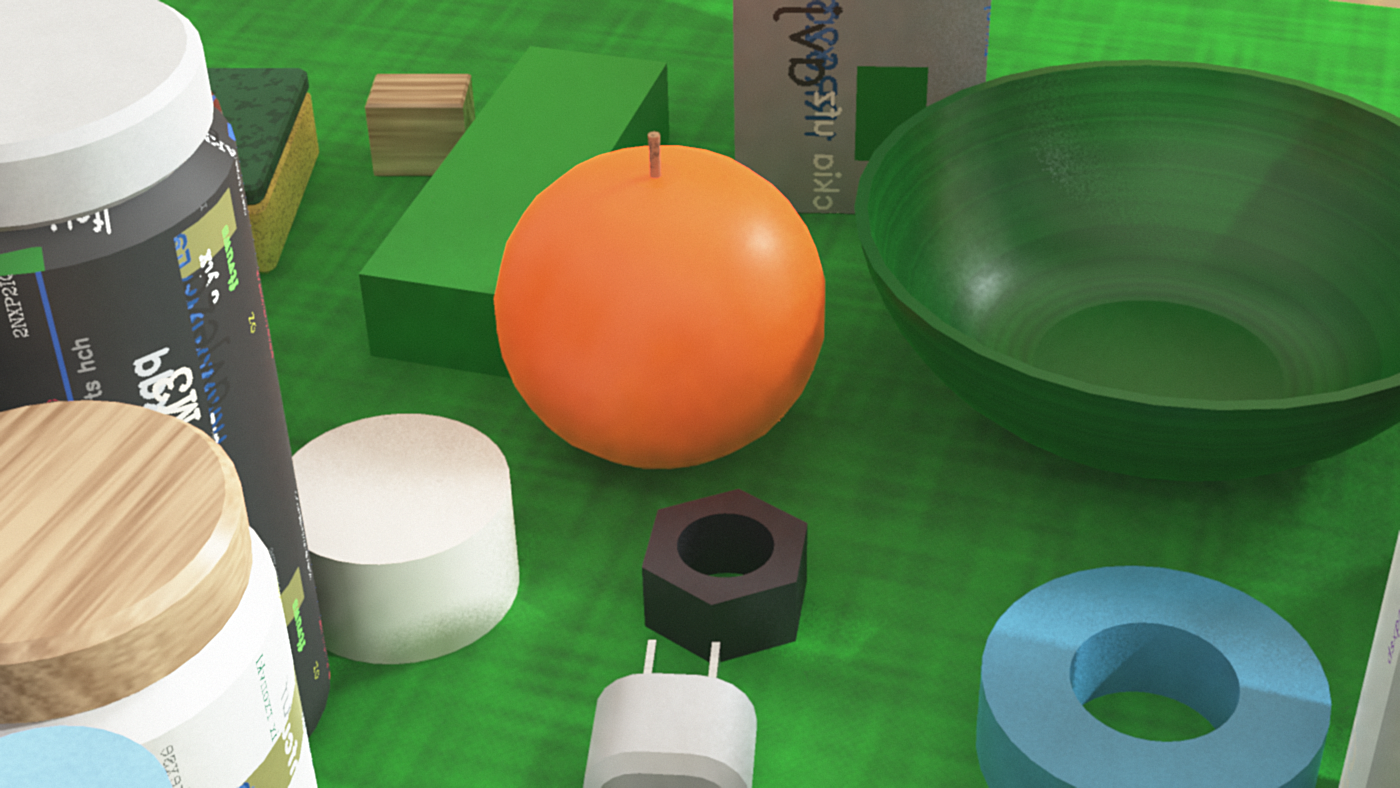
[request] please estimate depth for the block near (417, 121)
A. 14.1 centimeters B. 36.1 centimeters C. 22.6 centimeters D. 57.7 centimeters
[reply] D
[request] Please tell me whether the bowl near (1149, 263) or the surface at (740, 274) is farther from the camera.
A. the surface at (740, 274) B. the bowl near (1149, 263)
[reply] B
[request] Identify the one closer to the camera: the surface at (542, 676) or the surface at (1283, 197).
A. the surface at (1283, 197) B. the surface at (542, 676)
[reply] B
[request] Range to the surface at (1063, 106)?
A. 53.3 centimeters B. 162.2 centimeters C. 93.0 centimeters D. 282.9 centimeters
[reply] A
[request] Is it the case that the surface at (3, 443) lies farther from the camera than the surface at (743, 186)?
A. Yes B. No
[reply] B
